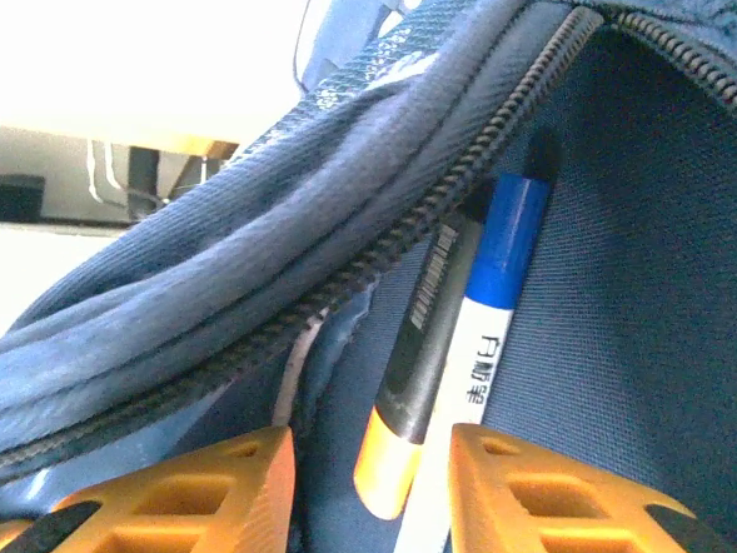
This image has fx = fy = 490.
**Question:** For the surface at 507,426 and the surface at 478,447, which is farther from the camera? Reply in plain English.
**Answer:** Checking the surface at 507,426 against the surface at 478,447, the farther from the camera turns out to be the surface at 507,426.

**Question:** What depth does the camera see the surface at 459,441 at? Reply in plain English.
**Answer:** The surface at 459,441 appears at a camera distance of 3.3 inches.

**Question:** Is it the surface at 177,497 or the surface at 486,387 that's farther from the camera? Reply in plain English.
**Answer:** For the surface at 177,497 versus the surface at 486,387, the deeper object is the surface at 486,387.

**Question:** What is the depth value of the surface at 83,124? Reply in plain English.
**Answer:** The estimated depth of the surface at 83,124 from the camera is 21.1 inches.

**Question:** Any idea how far the surface at 486,387 is from the surface at 83,124? Reply in plain English.
**Answer:** The surface at 83,124 lies at a distance from the surface at 486,387 of about 22.3 inches.

**Question:** Distance between the surface at 507,426 and the surface at 478,447 please
Reply in plain English.
**Answer:** In the real scene, the surface at 507,426 and the surface at 478,447 are separated by 2.1 inches, point to point.

**Question:** How far off is the surface at 459,441 from the surface at 177,497? Reply in plain English.
**Answer:** A straight line from the surface at 177,497 to the surface at 459,441 would be 1.8 inches long.

